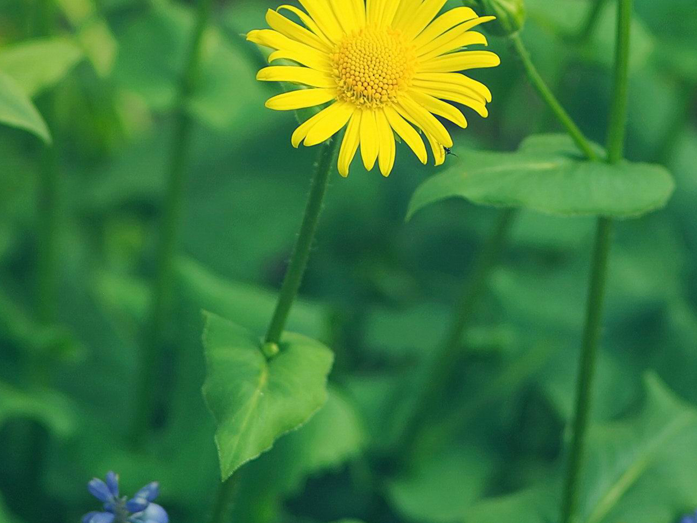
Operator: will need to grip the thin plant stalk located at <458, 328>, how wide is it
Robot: 0.4 cm
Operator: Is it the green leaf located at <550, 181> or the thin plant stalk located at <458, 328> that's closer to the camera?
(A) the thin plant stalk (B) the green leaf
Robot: B
